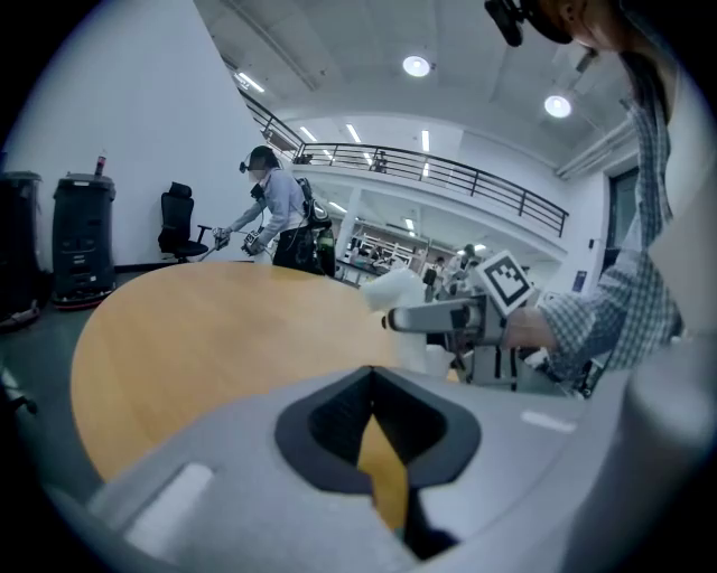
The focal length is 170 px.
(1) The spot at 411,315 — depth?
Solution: 0.5ft
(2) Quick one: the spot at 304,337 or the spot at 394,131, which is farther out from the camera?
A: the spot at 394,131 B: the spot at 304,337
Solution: A
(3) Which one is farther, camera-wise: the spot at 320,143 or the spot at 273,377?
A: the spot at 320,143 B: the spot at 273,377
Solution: A
